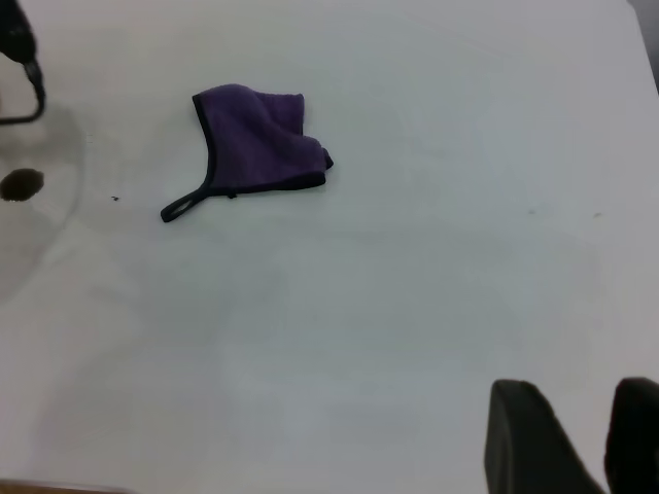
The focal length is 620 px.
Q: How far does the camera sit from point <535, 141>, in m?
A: The depth is 0.606 m.
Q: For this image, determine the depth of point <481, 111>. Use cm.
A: Close to 62.5 cm.
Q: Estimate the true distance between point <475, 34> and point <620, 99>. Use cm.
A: About 16.4 cm apart.
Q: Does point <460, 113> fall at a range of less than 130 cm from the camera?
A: Yes.
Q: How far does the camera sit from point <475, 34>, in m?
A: I'd estimate 0.682 m.
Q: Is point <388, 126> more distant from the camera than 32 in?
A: No.
